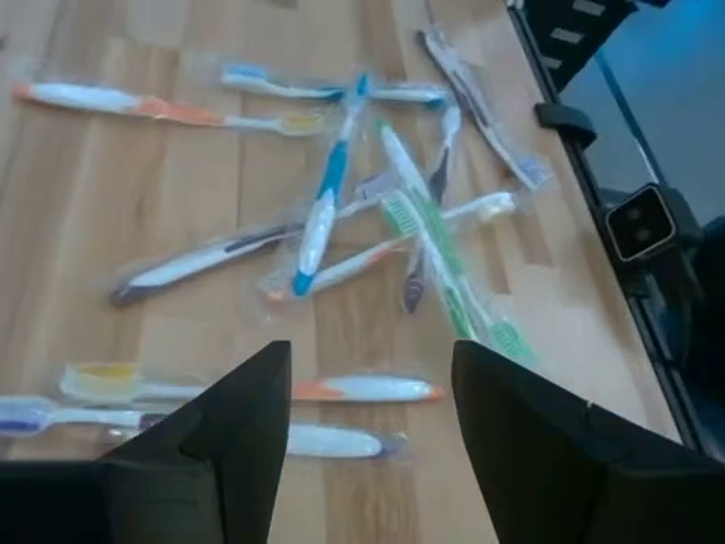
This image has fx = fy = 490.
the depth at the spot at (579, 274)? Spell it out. thirty-six centimetres
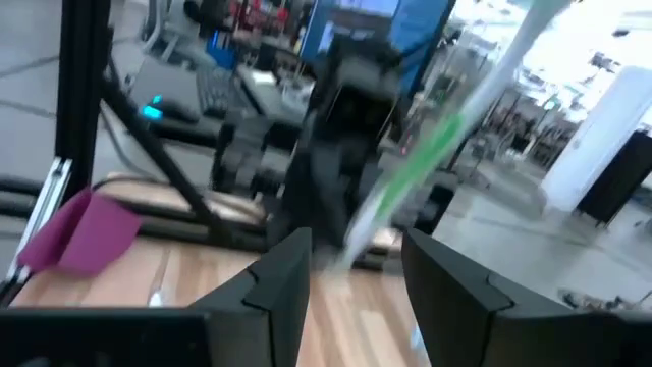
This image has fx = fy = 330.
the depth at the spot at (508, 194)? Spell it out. five hundred twenty-four centimetres
